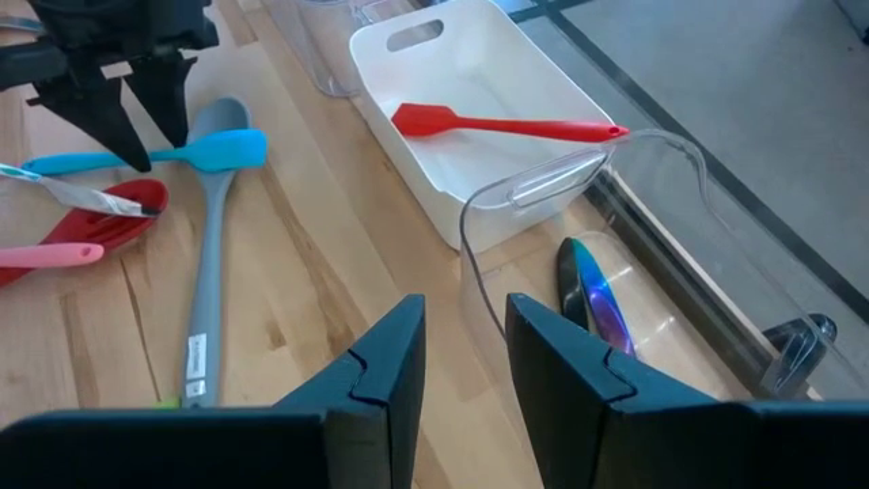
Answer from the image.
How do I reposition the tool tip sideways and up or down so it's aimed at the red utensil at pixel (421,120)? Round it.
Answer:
Left: 2 cm, up: 2 cm.
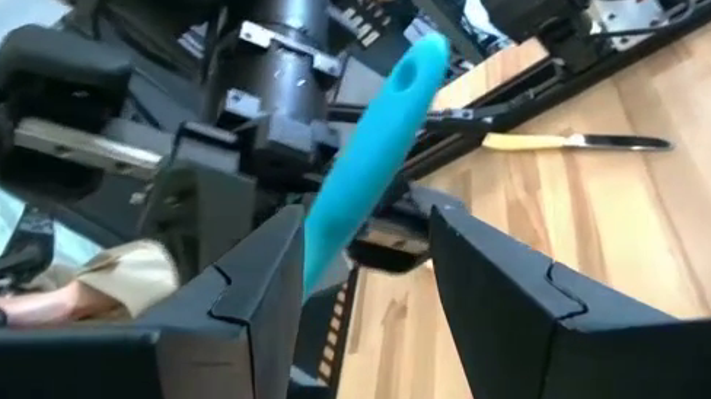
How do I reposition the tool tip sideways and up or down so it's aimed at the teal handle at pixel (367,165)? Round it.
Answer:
Left: 0 cm, up: 1 cm.
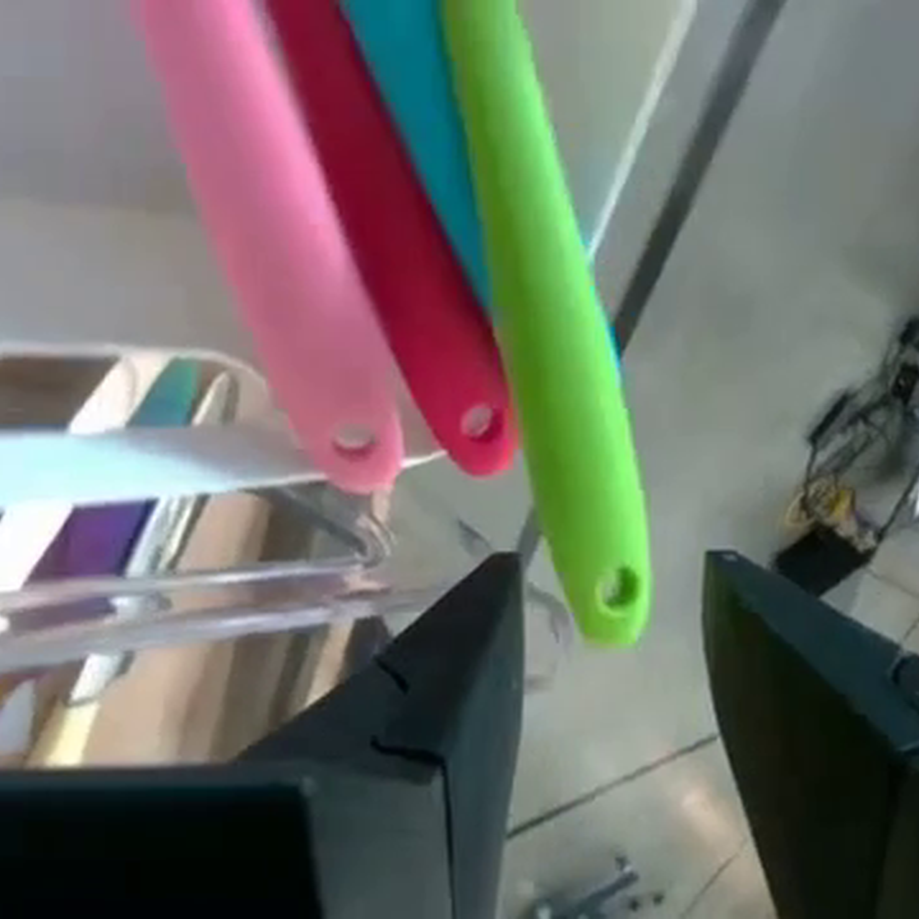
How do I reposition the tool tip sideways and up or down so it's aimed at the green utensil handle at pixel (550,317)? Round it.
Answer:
Left: 1 cm, up: 3 cm.
